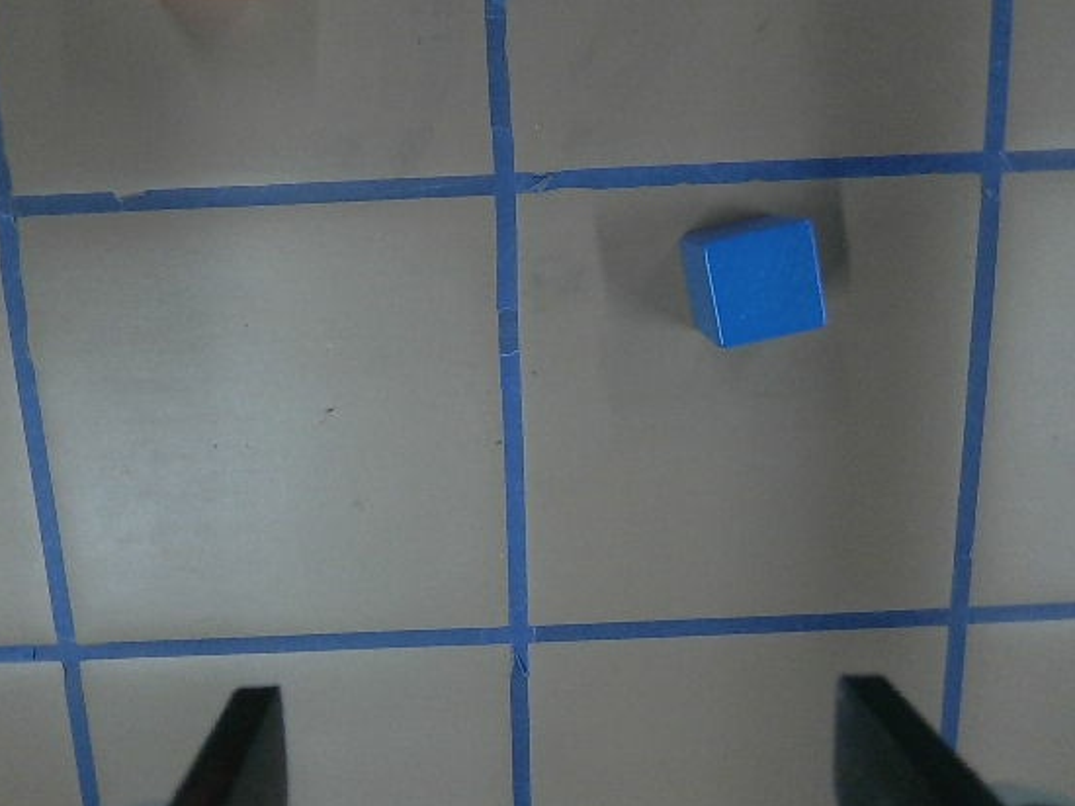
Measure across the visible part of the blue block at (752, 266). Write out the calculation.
Actual size ≈ 5.4 cm
Edge pixels: (743, 222), (767, 339)
Apparent size = √((767 − 743)² + (339 − 222)²) = 119 px
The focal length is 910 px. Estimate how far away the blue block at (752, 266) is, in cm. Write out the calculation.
Depth = focal length × actual size ÷ apparent size = 910 × 5.4 ÷ 119 = 41.3 cm
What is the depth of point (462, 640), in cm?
49.5
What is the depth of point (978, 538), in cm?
48.3
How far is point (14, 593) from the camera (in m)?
0.488
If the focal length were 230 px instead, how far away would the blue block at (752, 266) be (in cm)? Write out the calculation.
Depth = focal length × actual size ÷ apparent size = 230 × 5.4 ÷ 119 = 10.4 cm
